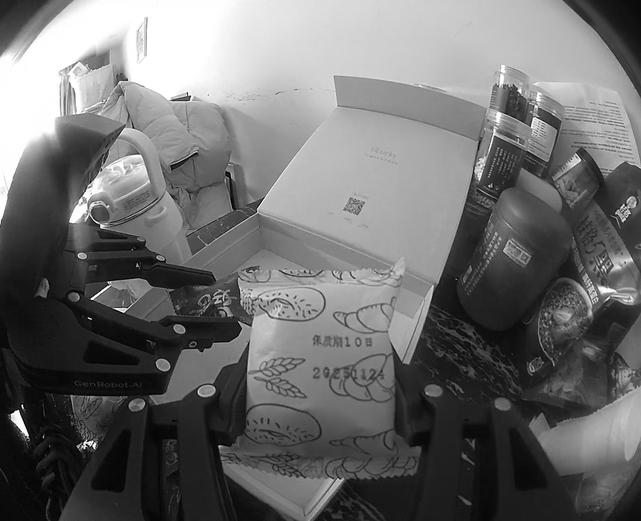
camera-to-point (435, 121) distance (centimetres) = 28
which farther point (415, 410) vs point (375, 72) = point (375, 72)
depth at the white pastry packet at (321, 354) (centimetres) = 8
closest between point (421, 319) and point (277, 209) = point (421, 319)
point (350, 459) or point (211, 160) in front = point (350, 459)
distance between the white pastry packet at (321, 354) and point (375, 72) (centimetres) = 53
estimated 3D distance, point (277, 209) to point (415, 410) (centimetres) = 26
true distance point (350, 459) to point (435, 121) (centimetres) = 38
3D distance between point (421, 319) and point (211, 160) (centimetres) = 81
